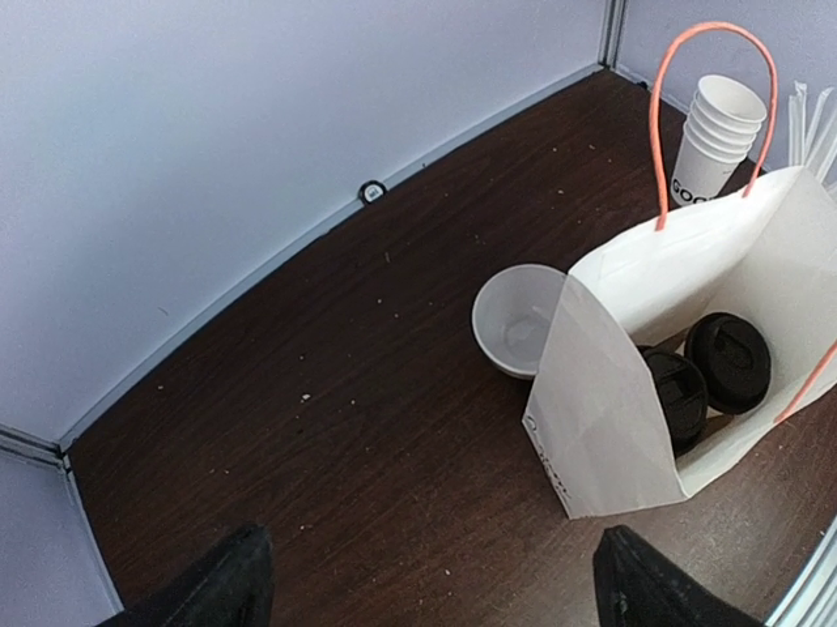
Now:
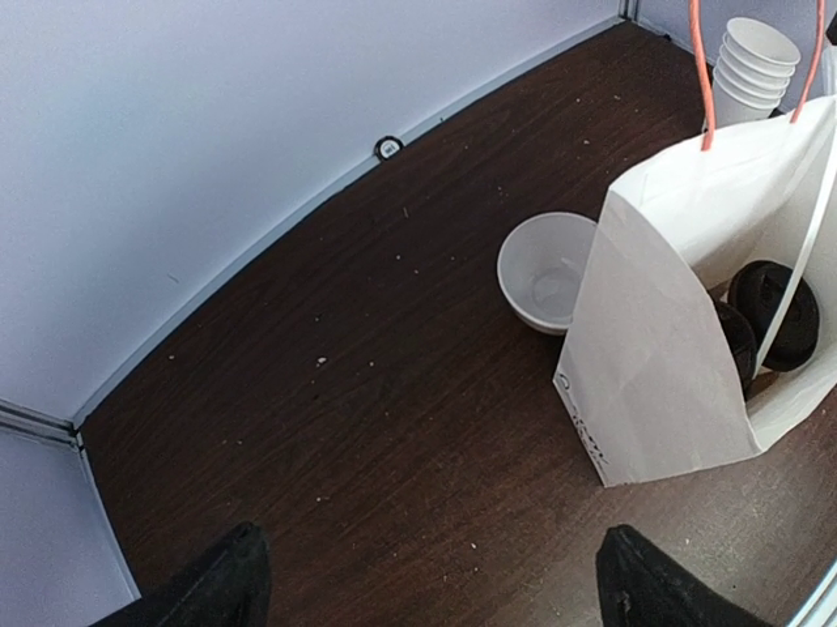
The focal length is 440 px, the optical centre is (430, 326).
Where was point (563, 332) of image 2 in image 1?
[531, 378]
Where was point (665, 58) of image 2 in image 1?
[640, 106]
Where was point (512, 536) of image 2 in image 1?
[483, 563]
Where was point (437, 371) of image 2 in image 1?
[414, 410]
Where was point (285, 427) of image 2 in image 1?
[271, 459]
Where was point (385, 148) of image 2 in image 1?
[369, 192]
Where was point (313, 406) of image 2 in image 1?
[297, 440]
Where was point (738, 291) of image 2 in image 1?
[694, 342]
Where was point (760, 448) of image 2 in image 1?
[686, 495]
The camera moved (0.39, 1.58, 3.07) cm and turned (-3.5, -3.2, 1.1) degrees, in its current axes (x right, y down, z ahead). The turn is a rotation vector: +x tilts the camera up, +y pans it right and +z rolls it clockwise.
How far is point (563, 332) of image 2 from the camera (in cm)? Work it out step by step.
In image 1: (531, 378)
Lens distortion: small
With the camera's turn undone = (531, 378) rotated by (3.5, 3.2, -1.1) degrees = (557, 349)
Disparity in y = 349 - 332 = 17 px
Pixels from centre = 349 - 326 = 23 px
Depth = (focal length * move down - pixels from centre * move ahead) / disparity = (440 * 1.58 - 23 * 3.07) / 17 = (695.2 - 70.61) / 17 = 624.59 / 17 = 36.7 cm
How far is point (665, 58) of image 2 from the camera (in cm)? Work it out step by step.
In image 1: (640, 106)
Lens distortion: too large to triangulate
Estimated depth ≈ 54.7 cm
